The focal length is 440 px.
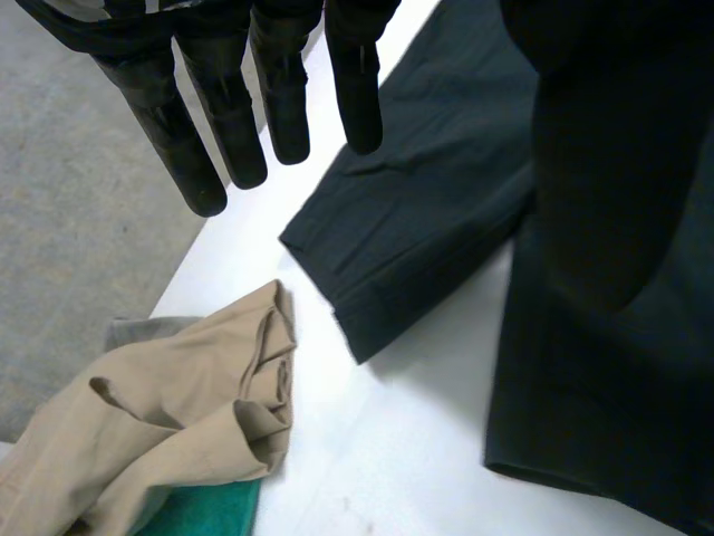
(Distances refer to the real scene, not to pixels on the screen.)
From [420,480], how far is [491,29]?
1.221 feet

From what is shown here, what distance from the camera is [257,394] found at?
34.5 centimetres

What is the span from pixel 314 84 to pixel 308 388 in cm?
49.9

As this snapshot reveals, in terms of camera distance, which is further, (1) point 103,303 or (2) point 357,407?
(1) point 103,303

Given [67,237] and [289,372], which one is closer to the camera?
[289,372]

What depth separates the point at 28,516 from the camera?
318 millimetres

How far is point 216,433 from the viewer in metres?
0.29

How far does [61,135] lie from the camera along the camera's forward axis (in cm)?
60.7

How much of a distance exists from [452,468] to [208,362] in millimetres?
237

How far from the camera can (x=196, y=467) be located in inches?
11.35

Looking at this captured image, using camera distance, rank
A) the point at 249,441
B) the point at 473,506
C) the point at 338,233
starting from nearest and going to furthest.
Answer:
the point at 473,506 → the point at 249,441 → the point at 338,233

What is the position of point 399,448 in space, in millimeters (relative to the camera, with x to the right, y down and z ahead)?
(25, 104, 257)

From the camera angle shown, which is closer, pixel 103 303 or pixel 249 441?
pixel 249 441

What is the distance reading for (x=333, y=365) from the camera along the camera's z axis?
331 millimetres

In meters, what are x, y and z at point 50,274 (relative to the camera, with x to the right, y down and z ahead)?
(-0.451, 0.003, 0.637)

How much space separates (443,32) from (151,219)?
51.3cm

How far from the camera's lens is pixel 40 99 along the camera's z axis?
0.59 meters

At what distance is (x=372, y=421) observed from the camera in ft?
0.92

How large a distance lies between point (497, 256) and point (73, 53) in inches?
25.30

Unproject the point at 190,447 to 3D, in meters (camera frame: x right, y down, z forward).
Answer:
(-0.112, 0.117, 0.290)

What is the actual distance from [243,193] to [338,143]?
8.80 inches

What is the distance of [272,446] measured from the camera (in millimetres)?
327

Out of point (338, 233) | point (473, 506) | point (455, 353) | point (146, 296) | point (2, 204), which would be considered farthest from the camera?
point (146, 296)
